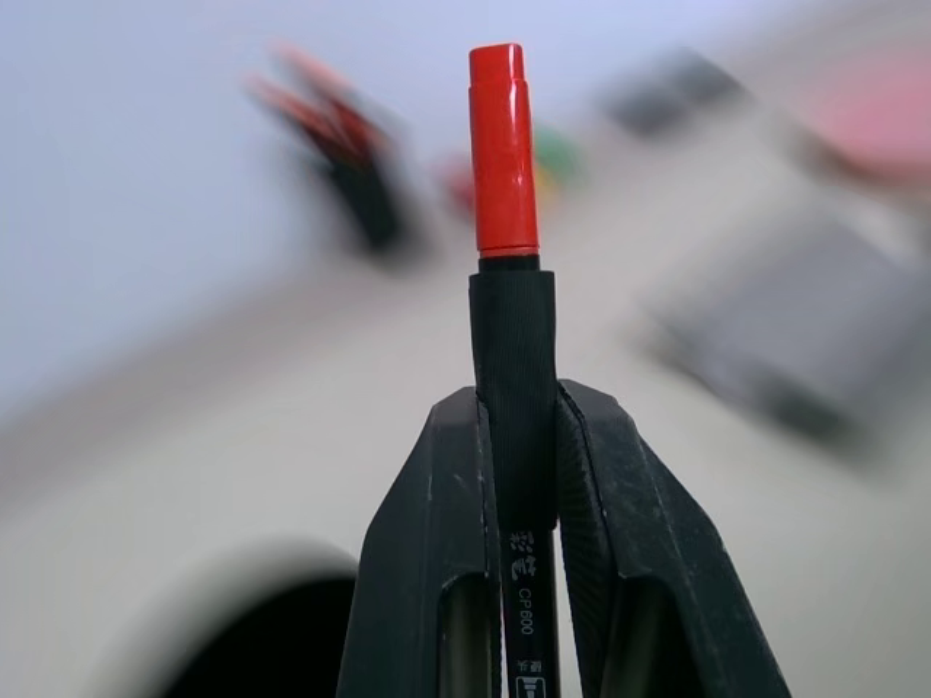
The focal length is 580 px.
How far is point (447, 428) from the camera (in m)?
0.09
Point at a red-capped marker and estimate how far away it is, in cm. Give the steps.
Pixel: (505, 162)
Edge pixels: (495, 45), (508, 254)
Span in pixels = sqrt((508 - 495)^2 + (254 - 45)^2) = 209 px
Actual span: about 3.5 cm
Depth = focal length * actual span / span in pixels = 580 * 3.5 / 209 = 9.7 cm
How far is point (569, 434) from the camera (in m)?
0.08
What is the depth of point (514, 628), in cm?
9.3
